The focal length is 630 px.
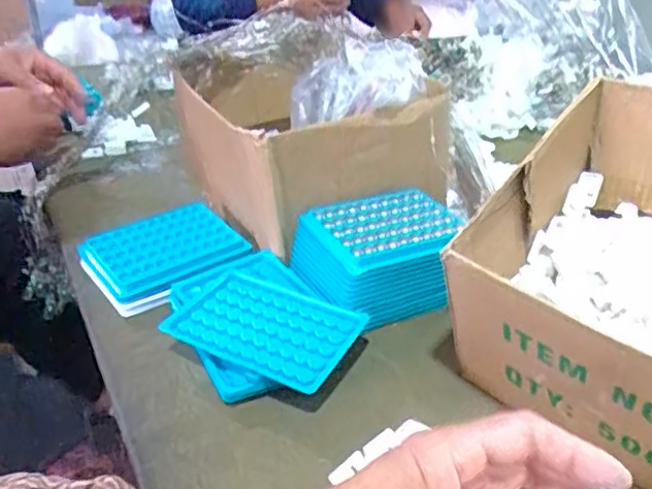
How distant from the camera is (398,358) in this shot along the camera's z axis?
1.668 feet

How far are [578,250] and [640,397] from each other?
0.180 meters

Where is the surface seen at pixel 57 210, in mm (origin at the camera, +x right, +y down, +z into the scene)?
(-300, -37, 705)

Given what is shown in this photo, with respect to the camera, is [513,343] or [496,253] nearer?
[513,343]

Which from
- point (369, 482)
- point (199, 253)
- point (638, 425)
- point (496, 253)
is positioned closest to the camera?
point (369, 482)

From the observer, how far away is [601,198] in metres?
0.513

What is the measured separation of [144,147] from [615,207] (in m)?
0.584

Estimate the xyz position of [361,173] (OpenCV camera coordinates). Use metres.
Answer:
(0.031, -0.062, 0.554)

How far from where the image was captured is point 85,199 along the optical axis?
0.721 meters

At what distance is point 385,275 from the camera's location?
0.507m

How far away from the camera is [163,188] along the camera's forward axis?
0.721m

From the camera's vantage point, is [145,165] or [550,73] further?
[550,73]

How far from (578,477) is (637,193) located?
0.308m

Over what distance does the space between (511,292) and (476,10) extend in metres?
1.107

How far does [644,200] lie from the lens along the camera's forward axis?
0.495 meters

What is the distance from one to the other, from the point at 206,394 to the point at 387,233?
7.57 inches

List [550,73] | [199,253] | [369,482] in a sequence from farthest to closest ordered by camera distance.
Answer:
[550,73], [199,253], [369,482]

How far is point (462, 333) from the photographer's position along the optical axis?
42.7cm

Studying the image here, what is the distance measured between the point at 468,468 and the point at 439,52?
895mm

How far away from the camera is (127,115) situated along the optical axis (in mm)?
836

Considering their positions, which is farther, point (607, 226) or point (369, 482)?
point (607, 226)

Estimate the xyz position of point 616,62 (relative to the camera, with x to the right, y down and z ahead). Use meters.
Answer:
(0.459, -0.288, 0.997)

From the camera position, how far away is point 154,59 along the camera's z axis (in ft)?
2.732
